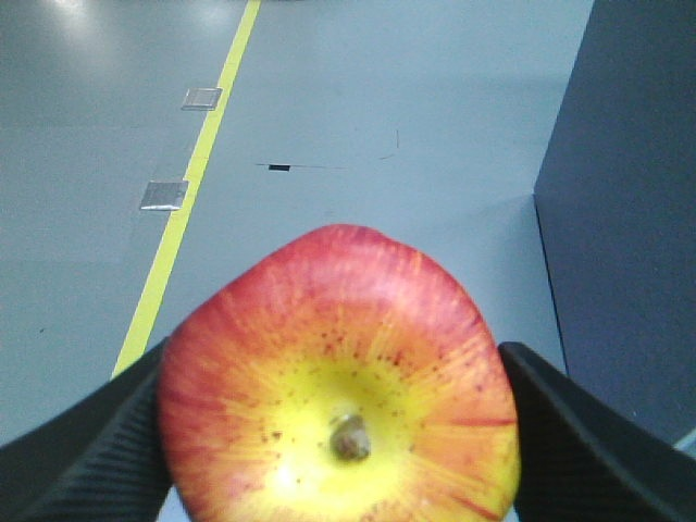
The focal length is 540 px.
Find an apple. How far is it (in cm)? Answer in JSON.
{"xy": [334, 388], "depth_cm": 10.4}
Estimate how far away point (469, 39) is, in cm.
196.5
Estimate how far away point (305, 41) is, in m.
2.02
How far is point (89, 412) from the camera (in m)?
0.10
